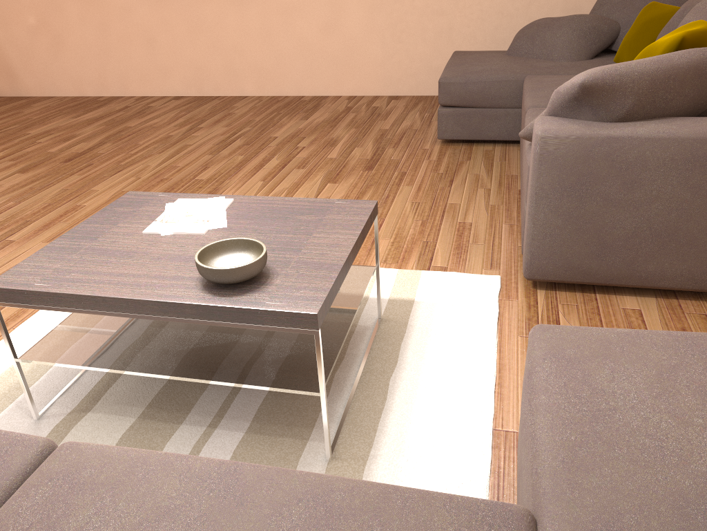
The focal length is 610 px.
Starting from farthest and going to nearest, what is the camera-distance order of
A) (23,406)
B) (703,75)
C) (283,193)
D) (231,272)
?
(283,193) > (703,75) > (23,406) > (231,272)

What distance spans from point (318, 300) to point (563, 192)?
1.34 m

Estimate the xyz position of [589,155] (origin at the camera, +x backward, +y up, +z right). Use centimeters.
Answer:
(-248, 45, 96)

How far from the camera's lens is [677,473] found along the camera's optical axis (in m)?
1.11

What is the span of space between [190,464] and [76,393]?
1.32 meters

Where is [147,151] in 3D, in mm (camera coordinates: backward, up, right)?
(-5257, 981, -1770)

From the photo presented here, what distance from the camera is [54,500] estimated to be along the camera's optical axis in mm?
1153

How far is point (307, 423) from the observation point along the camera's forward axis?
2109mm

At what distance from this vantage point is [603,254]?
8.72ft

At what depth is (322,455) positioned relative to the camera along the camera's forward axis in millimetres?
1973

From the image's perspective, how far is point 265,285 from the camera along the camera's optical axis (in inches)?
73.1

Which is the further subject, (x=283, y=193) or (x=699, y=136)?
(x=283, y=193)

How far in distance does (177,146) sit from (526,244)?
3602 millimetres

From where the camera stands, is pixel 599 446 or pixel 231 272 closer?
pixel 599 446

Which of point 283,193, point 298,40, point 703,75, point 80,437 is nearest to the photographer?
point 80,437

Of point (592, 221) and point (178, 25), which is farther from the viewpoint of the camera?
point (178, 25)

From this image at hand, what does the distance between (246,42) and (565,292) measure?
5.22 m

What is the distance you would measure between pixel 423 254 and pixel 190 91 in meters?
5.01

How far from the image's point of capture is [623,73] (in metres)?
2.40

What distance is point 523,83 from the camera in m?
4.58

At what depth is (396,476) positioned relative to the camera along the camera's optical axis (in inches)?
73.9

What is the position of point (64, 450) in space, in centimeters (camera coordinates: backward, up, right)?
(-128, -39, -61)

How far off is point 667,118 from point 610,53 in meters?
2.87
